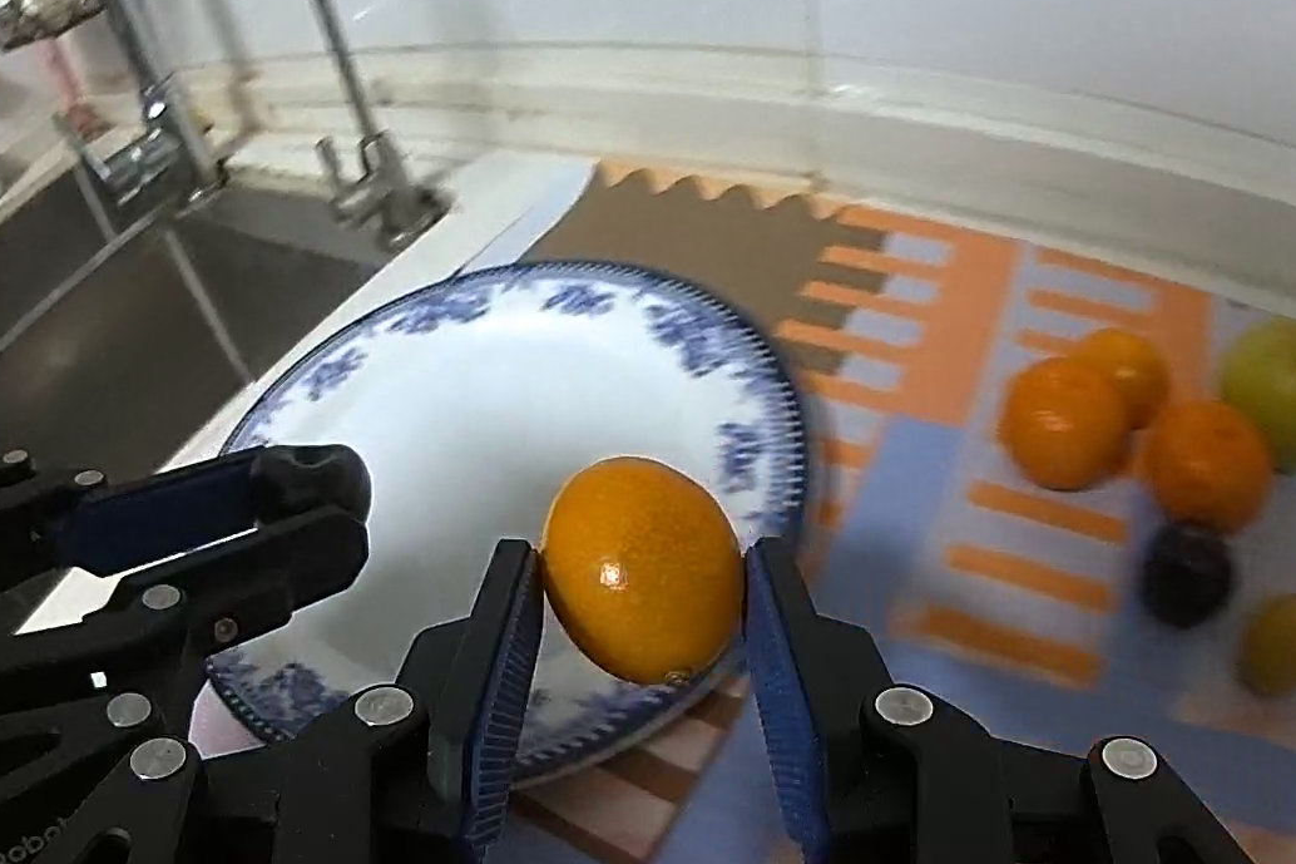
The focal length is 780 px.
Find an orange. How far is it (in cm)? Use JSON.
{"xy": [639, 551], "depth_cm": 11.8}
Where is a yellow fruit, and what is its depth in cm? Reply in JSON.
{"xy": [1141, 375], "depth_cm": 21.0}
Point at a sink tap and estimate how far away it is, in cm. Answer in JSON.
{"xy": [381, 193], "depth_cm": 40.5}
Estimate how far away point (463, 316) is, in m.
0.31
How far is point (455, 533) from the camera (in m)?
0.24
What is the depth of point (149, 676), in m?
0.10
